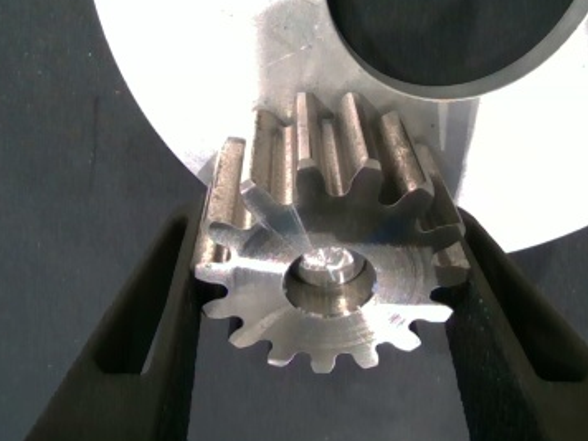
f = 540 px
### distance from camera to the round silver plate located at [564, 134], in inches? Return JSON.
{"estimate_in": 4.6}

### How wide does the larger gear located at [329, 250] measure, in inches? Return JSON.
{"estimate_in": 1.9}

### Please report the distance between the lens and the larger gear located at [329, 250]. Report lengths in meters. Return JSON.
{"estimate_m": 0.104}

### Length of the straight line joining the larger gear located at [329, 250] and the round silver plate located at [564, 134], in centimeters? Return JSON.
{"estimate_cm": 5.9}

